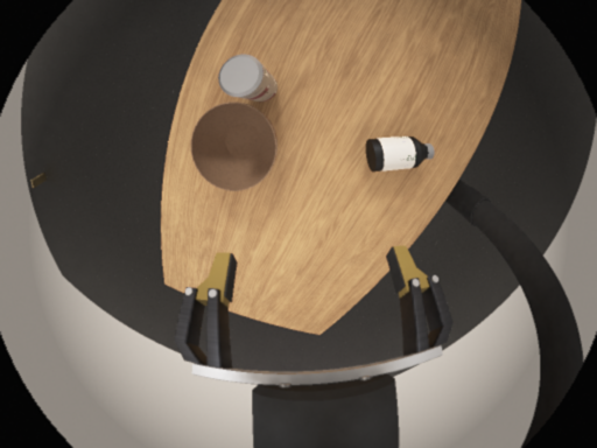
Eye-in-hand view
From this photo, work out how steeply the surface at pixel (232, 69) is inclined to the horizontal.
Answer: 1 degree.
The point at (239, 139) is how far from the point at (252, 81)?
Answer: 165 millimeters.
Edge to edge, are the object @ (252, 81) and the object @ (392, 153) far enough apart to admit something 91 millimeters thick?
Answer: Yep.
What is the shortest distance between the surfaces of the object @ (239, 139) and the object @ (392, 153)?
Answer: 151 millimeters.
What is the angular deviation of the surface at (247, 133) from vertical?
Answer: 90 degrees.
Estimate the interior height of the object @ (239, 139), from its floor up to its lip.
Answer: 68 millimeters.
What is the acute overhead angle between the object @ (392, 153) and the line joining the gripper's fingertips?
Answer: 10 degrees.
